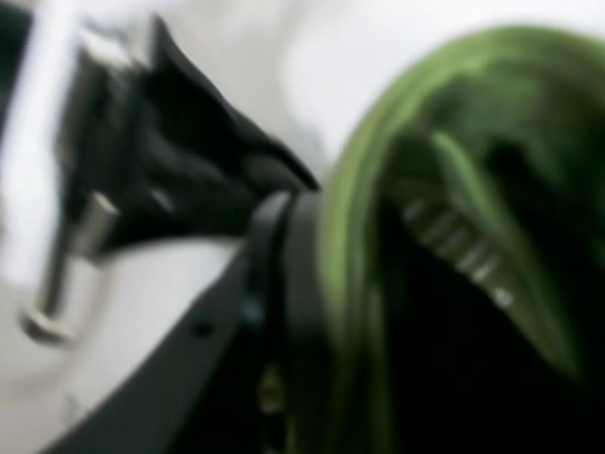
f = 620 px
the point at (292, 18) depth = 311 mm.
depth of the point at (14, 421) = 293 mm.
the point at (384, 45) distance from lens = 288 mm.
the point at (14, 421) to the point at (514, 10) dist = 296 mm.
line length the point at (294, 64) to the point at (291, 61) = 3 mm.
depth reading for the point at (514, 10) = 273 mm.
lens-to-point at (294, 64) distance = 301 mm.
